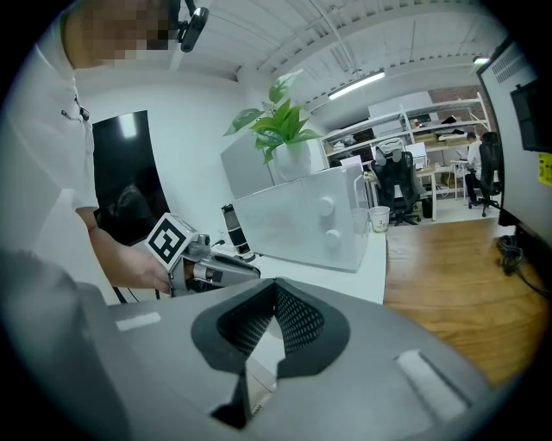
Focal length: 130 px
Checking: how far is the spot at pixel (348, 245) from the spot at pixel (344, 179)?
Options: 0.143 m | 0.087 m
0.143 m
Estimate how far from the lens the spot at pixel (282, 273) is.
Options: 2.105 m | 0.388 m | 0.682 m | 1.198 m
0.388 m
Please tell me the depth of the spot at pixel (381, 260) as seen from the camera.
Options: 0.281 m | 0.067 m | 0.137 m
0.281 m
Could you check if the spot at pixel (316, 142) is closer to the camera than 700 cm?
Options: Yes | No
Yes
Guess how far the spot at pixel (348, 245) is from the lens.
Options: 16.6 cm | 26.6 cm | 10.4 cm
26.6 cm
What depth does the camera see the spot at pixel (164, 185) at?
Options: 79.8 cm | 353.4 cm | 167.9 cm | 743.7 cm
79.8 cm
